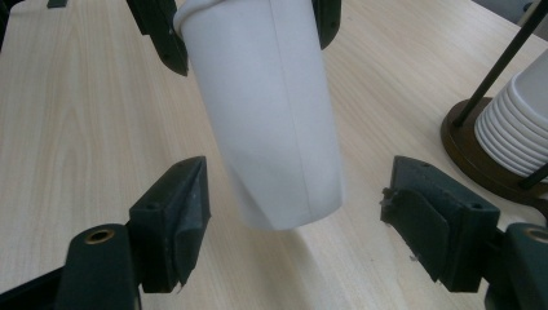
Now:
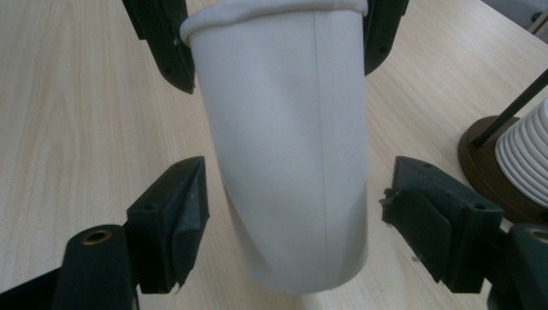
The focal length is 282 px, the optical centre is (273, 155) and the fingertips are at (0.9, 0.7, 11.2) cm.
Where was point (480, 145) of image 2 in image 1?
[459, 124]
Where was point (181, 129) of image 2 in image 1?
[182, 132]
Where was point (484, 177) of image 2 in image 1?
[464, 154]
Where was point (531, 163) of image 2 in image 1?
[507, 137]
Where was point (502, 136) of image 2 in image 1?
[479, 115]
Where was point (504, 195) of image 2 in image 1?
[485, 169]
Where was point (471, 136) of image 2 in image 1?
[451, 117]
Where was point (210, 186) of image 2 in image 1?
[211, 186]
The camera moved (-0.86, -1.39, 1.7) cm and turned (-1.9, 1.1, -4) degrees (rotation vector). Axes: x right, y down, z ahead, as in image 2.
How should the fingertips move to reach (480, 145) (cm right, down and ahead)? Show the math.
In image 1: (459, 124)
Lens distortion: small
Corrected for the turn = (459, 124) rotated by (1.9, -1.1, 4) degrees = (454, 128)
Shift in x = 454 - 480 = -26 px
Pixels from centre = 454 - 273 = 181 px
Depth = (focal length · move right - pixels from centre · move ahead) / shift = (282 · (-0.86) - 181 · 1.7) / (-26) = (-242.52 - 307.7) / (-26) = -550.22 / (-26) = 21.2 cm
Right of the camera = (x - centre x) · depth / focal length = (480 - 273) · 21.2 / 282 = 15.6 cm
Down from the camera = (y - centre y) · depth / focal length = (145 - 155) · 21.2 / 282 = -0.8 cm
Offset = (right, down, depth) - fingertips = (15.6, -0.8, 21.2) - (0.9, 0.7, 11.2) = (14.7, -1.5, 10.0) cm
Between the fingers? no
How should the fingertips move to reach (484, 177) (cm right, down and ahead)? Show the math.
In image 1: (464, 154)
Lens distortion: small
Corrected for the turn = (464, 154) rotated by (1.9, -1.1, 4) degrees = (456, 158)
Shift in x = 456 - 484 = -28 px
Pixels from centre = 456 - 273 = 183 px
Depth = (focal length · move right - pixels from centre · move ahead) / shift = (282 · (-0.86) - 183 · 1.7) / (-28) = (-242.52 - 311.1) / (-28) = -553.62 / (-28) = 19.8 cm
Right of the camera = (x - centre x) · depth / focal length = (484 - 273) · 19.8 / 282 = 14.8 cm
Down from the camera = (y - centre y) · depth / focal length = (177 - 155) · 19.8 / 282 = 1.5 cm
Offset = (right, down, depth) - fingertips = (14.8, 1.5, 19.8) - (0.9, 0.7, 11.2) = (13.9, 0.8, 8.6) cm
Between the fingers? no
